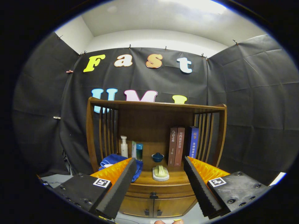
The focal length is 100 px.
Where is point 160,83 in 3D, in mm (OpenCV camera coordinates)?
(108, -367, 1076)

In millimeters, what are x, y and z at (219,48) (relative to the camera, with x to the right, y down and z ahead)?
(1280, -1469, 1226)

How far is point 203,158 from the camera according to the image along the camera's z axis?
44.3cm

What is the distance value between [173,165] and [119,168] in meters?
0.505

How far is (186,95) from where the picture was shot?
3.507ft

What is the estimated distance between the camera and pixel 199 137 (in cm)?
54.1

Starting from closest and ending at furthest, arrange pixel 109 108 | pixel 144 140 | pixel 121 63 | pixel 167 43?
pixel 109 108 < pixel 144 140 < pixel 121 63 < pixel 167 43

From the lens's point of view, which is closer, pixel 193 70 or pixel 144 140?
pixel 144 140

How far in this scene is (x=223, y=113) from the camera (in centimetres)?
34.3

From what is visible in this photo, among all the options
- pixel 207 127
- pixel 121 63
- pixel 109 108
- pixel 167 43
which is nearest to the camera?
pixel 207 127

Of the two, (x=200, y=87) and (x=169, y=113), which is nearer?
(x=169, y=113)

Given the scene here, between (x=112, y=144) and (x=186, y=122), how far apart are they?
1.682ft

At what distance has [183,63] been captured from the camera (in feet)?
3.711

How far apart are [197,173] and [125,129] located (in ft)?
2.092

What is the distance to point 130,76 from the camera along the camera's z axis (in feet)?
3.512

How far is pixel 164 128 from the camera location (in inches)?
26.29

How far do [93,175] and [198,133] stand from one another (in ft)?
1.691

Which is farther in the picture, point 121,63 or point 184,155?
point 121,63

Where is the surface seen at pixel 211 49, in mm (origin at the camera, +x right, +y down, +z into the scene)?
(1047, -1319, 1237)

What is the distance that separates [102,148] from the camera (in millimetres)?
446

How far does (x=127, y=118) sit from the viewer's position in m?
0.685

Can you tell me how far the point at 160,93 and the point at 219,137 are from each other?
0.815 meters

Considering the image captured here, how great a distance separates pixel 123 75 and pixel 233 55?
4.355 feet
